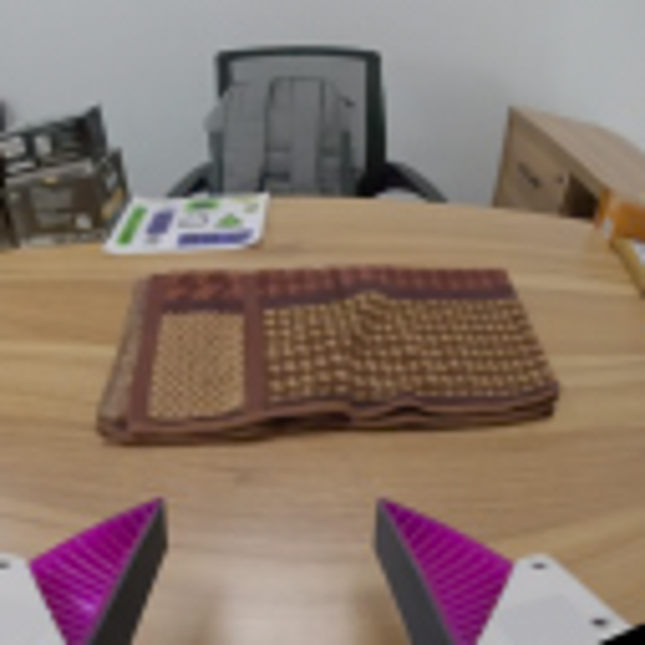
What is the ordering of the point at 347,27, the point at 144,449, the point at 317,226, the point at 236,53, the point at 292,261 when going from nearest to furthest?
the point at 144,449, the point at 292,261, the point at 317,226, the point at 236,53, the point at 347,27

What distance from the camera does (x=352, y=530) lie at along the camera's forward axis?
0.260m

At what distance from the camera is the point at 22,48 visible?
46.68 inches

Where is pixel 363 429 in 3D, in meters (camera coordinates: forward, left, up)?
(0.319, -0.031, -0.077)

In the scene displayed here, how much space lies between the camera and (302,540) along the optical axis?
0.830ft

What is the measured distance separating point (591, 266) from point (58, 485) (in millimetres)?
627

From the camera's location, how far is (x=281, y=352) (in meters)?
0.345

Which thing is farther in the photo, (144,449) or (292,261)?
(292,261)

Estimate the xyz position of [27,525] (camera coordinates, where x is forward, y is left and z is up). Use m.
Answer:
(0.234, 0.201, -0.141)

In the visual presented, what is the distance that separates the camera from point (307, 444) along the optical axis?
1.012 feet

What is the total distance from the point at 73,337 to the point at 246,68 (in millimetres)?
868

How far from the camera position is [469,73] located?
1448 millimetres

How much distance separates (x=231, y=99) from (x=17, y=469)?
0.877m

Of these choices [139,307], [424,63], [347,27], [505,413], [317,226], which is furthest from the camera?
[424,63]

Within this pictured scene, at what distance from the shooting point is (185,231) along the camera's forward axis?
0.519m

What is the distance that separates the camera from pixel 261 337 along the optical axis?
36.1 centimetres

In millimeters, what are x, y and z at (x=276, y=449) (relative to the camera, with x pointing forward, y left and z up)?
(304, 31, -89)

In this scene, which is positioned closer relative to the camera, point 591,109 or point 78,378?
point 78,378

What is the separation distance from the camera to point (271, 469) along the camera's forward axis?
11.45 inches

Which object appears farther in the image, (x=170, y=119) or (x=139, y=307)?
(x=170, y=119)

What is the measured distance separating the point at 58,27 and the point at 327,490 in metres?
1.816

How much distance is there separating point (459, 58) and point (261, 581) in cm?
174.7

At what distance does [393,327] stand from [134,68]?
155.9 cm
